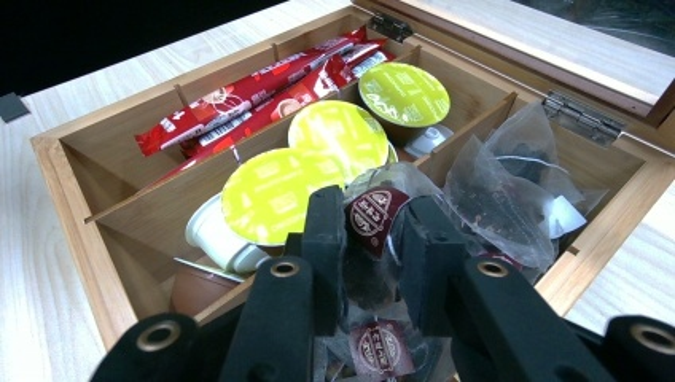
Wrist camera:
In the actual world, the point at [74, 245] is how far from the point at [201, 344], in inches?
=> Between the point at [74, 245] and the point at [201, 344], the distance is 4.5 in.
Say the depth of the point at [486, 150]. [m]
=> In this image, the depth of the point at [486, 150] is roughly 0.149 m.
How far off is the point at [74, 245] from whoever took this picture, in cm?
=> In this image, the depth of the point at [74, 245] is roughly 14.0 cm.
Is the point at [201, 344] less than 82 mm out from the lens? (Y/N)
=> Y.
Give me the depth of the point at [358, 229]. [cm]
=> The distance from the camera to the point at [358, 229] is 9.2 cm.
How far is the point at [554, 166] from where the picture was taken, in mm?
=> The camera sees the point at [554, 166] at a depth of 167 mm.
